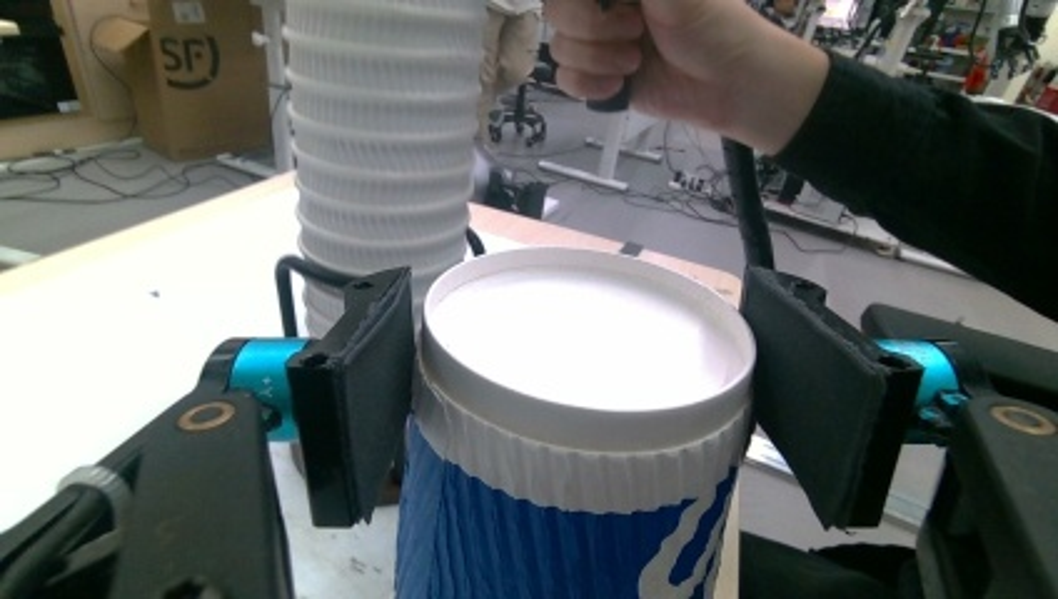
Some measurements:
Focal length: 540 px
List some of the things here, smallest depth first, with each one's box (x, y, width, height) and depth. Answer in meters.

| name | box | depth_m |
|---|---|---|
| white ribbed tube | [284, 0, 200, 337] | 0.198 |
| cardboard box | [95, 0, 174, 160] | 2.226 |
| black office chair | [489, 62, 65, 85] | 3.234 |

